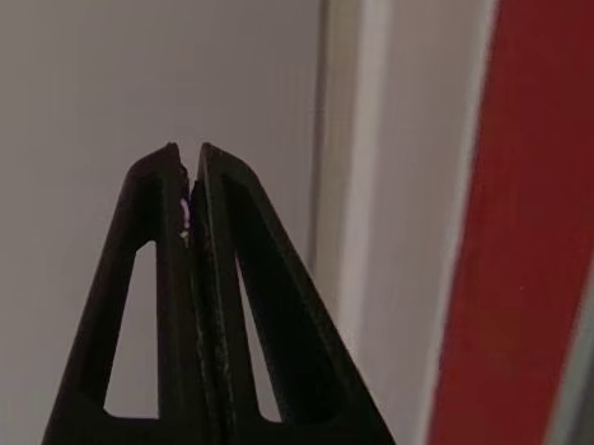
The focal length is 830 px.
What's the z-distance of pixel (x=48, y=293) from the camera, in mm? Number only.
708
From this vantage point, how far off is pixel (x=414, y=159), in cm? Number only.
72.5
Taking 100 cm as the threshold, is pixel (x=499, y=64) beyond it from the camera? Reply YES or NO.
NO
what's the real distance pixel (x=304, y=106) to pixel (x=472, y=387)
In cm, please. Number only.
32.7
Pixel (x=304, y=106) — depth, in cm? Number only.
70.2
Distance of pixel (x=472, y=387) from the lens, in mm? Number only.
840
